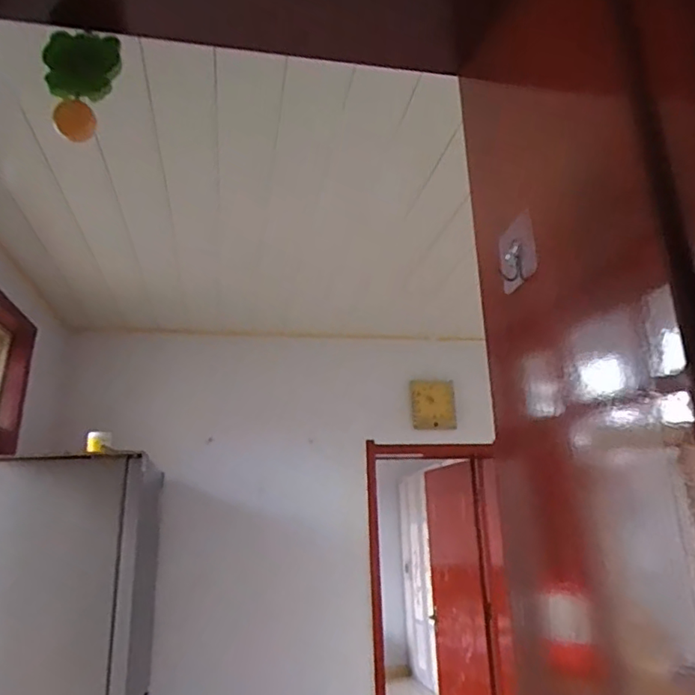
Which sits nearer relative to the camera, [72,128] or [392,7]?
[72,128]

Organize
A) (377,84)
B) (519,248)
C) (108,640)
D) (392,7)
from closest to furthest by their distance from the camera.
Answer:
1. (519,248)
2. (392,7)
3. (377,84)
4. (108,640)

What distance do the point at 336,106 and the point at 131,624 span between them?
1891 millimetres

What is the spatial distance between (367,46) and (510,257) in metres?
0.72

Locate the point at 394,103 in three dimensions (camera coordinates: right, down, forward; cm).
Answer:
(14.9, -77.4, 179.9)

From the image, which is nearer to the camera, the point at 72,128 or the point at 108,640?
the point at 72,128

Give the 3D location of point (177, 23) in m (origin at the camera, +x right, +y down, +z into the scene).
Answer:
(-0.204, -0.387, 0.677)

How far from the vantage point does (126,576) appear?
199.9cm

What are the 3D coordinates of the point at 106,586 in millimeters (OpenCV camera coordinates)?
(-836, 828, 1966)

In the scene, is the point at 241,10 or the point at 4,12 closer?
the point at 4,12

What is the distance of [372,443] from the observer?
2917 millimetres

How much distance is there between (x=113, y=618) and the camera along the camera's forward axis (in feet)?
6.38

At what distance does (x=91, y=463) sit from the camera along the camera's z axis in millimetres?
2077

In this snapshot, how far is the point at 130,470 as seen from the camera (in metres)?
2.08

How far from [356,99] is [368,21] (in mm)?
766

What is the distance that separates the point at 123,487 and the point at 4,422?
65.5 centimetres

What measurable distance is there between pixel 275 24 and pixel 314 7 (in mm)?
88

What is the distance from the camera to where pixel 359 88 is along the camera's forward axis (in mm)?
1706

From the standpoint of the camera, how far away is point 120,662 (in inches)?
76.75

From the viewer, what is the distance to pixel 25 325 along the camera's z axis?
229.9 centimetres

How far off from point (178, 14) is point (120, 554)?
6.023ft

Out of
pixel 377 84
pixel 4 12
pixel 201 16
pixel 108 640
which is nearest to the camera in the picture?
pixel 4 12

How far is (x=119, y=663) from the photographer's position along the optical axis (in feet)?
6.38
